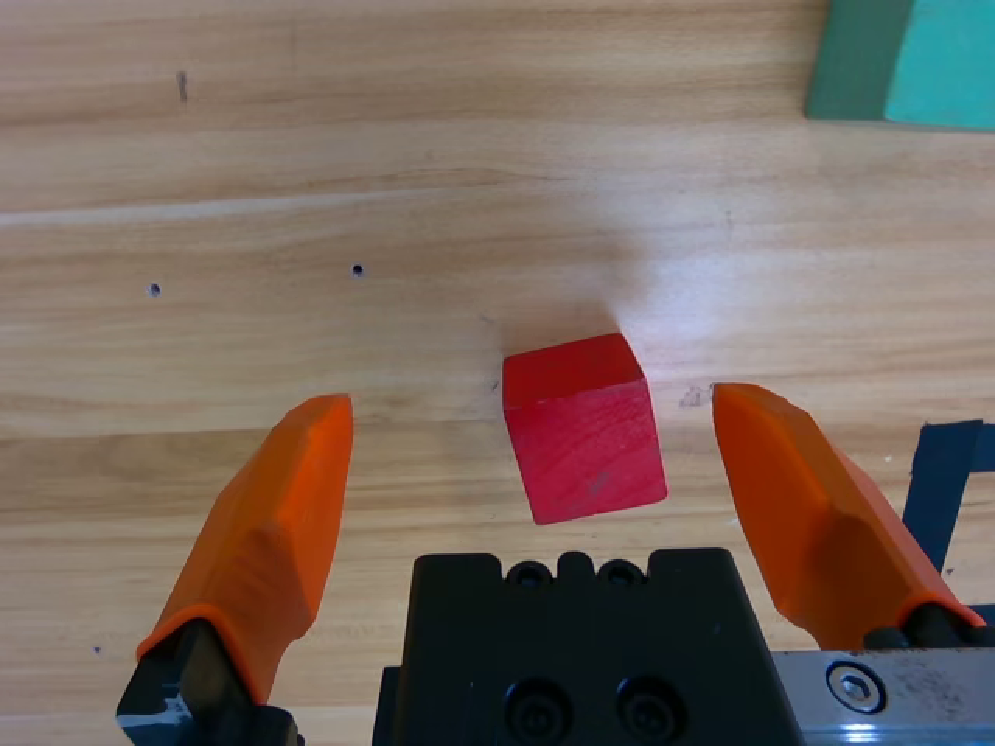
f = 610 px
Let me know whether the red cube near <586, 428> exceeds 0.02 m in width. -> Yes.
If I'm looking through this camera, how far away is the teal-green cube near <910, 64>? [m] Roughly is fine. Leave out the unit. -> 0.13
